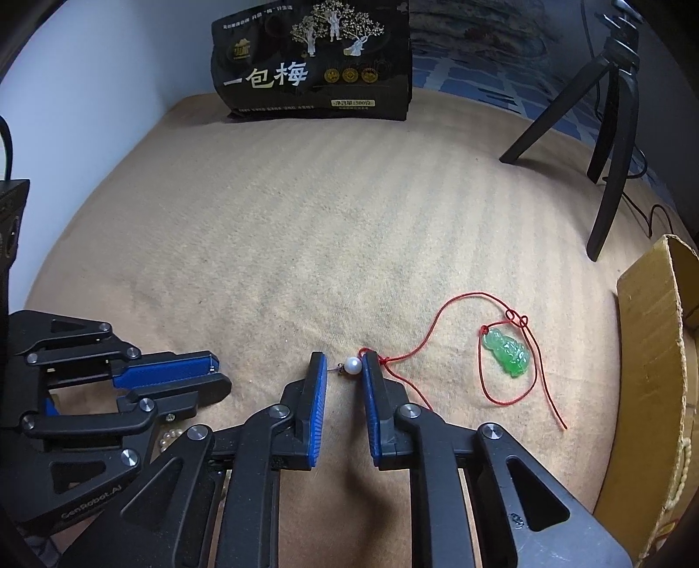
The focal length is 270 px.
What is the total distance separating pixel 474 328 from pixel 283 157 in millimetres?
211

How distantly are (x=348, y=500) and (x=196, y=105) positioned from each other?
577 millimetres

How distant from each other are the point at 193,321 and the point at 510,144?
32.1 centimetres

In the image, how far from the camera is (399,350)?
0.415ft

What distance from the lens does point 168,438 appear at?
11.0 centimetres

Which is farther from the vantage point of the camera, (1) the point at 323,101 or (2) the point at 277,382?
(1) the point at 323,101

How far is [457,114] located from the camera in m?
0.24

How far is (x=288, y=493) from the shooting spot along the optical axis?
0.315 ft

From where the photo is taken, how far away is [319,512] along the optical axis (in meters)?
0.09

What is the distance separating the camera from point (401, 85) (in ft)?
0.68

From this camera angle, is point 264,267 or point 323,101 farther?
point 323,101

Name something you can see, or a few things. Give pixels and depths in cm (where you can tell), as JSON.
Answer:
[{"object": "box", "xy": [655, 372]}, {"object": "black bag", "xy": [313, 66], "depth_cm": 20.9}, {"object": "red cord", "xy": [437, 318]}, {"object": "bright green pendant", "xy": [509, 354], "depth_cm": 11.5}, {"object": "white pearl earring", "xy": [353, 365], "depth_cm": 12.1}, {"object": "tripod", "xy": [612, 109]}]

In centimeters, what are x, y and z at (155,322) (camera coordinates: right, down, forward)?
(-12.9, 2.2, 15.0)

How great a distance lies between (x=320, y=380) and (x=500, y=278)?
116 millimetres

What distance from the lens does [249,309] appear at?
0.15 meters

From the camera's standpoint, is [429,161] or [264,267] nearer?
[264,267]

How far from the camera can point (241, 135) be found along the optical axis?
0.857 ft

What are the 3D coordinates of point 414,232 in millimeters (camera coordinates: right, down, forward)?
(44, -36, 161)
